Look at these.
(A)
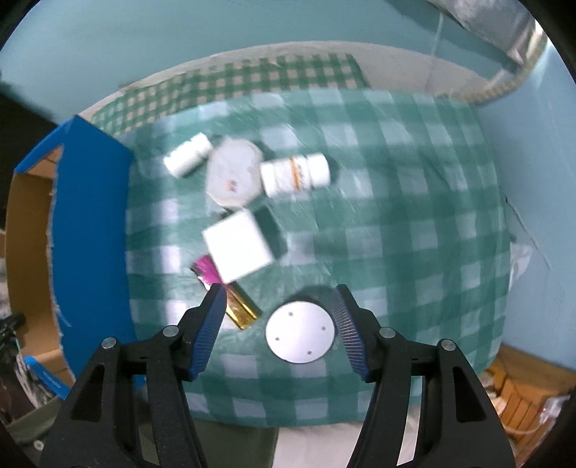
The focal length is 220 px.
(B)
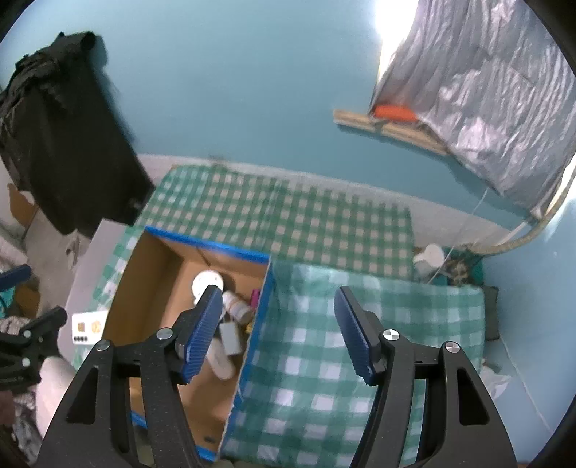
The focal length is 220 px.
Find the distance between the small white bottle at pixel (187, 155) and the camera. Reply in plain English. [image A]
The photo places the small white bottle at pixel (187, 155) at a depth of 198 mm.
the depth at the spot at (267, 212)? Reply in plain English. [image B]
The spot at (267, 212) appears at a camera distance of 849 mm.
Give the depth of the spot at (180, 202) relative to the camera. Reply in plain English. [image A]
The photo places the spot at (180, 202) at a depth of 219 mm.
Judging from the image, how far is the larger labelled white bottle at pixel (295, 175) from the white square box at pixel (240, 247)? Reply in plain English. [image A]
The distance from the larger labelled white bottle at pixel (295, 175) to the white square box at pixel (240, 247) is 76 mm.
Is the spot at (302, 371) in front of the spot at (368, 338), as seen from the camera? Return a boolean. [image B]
false
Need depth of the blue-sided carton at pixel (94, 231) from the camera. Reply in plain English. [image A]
As far as I can tell, the blue-sided carton at pixel (94, 231) is 166 mm from the camera.
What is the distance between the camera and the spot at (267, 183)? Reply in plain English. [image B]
The depth of the spot at (267, 183) is 919 mm.
